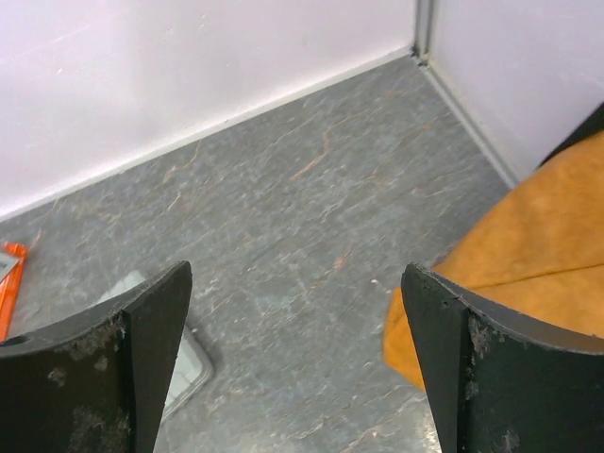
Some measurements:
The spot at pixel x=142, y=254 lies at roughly 24.1 inches from the camera.
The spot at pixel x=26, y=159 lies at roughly 25.6 inches from the camera.
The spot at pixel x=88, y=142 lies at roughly 26.0 inches from the camera.
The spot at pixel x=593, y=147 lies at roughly 11.8 inches from the camera.
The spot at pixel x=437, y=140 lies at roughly 23.1 inches from the camera.
